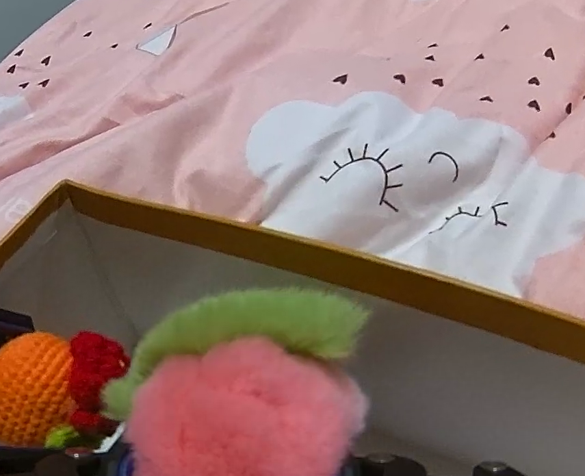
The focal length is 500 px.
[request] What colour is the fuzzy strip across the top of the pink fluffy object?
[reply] The fuzzy strip is light green.
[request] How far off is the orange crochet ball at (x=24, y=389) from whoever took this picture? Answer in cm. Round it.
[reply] 14 centimeters.
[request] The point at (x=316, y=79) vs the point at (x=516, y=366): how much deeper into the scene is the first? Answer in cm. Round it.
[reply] 22 centimeters.
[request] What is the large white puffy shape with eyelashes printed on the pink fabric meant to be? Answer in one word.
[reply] Cloud
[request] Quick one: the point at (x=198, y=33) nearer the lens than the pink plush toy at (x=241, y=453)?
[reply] No.
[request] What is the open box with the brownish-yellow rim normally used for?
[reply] It is normally used for holding or storing things.
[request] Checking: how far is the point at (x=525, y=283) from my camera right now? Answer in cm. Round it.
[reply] 26 centimeters.
